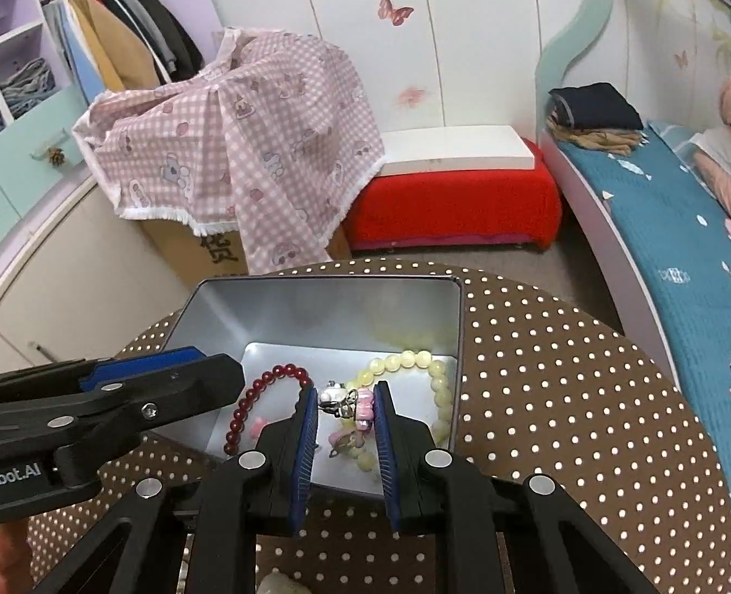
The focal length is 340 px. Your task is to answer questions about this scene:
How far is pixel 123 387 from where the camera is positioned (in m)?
0.077

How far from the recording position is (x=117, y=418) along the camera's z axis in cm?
6.6

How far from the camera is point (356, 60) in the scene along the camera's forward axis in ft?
3.409

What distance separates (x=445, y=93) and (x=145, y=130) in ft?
3.407

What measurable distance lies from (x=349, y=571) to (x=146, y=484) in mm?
117

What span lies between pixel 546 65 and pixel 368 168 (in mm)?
815

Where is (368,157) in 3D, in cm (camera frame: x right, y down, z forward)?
(1.4, -45.4, 103.8)

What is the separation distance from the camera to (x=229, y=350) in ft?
0.666

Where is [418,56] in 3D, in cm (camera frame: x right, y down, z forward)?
(21.0, -88.4, 100.1)

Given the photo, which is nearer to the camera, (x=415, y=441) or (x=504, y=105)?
(x=415, y=441)

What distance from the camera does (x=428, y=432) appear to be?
0.301ft

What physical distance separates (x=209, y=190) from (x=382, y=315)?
0.594 metres

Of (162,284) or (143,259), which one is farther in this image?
(162,284)

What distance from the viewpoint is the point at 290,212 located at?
0.664 metres

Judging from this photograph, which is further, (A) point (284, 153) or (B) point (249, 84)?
(A) point (284, 153)

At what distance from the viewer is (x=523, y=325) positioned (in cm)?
19.6

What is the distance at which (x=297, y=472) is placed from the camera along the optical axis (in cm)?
7.5

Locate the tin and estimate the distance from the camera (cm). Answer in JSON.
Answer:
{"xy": [326, 302], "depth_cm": 17.2}
